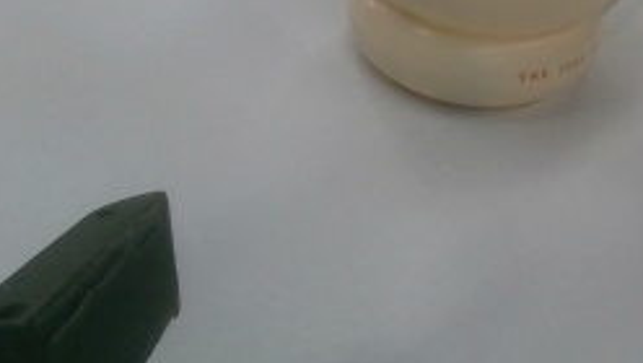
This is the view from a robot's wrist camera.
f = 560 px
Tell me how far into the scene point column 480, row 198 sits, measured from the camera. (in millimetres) The camera is 187 mm from point column 480, row 198.
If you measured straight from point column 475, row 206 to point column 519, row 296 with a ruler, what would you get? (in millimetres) I get 35 mm.
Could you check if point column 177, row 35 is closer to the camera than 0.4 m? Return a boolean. true
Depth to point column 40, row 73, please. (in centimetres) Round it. Close to 23 cm.
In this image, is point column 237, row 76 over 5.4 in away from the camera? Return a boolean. true
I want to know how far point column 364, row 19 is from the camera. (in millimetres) Point column 364, row 19 sits about 215 mm away.
